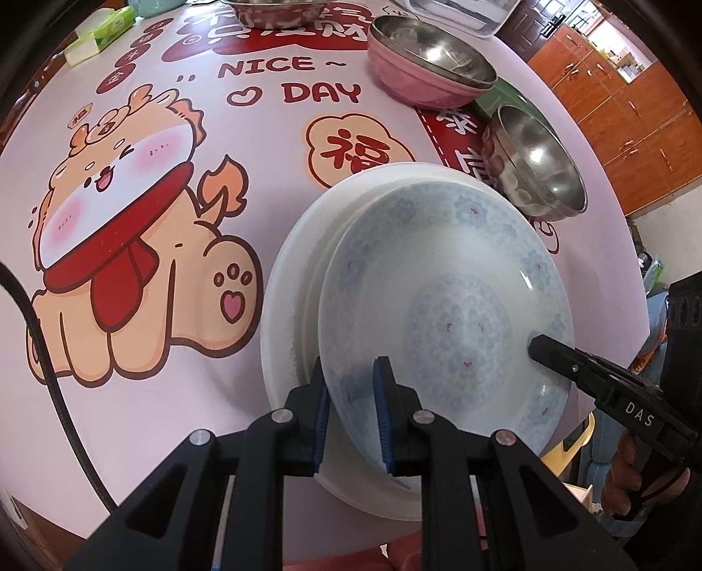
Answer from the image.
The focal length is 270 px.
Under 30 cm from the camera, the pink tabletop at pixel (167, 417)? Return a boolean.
true
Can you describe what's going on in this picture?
A black gripper is at a patterned plate stacked on white dishware, on a pale pink table printed with a cartoon animal and surrounded by metal bowls.
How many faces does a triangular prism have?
Five
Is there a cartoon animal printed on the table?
Yes, there is.
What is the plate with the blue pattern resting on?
White dishware
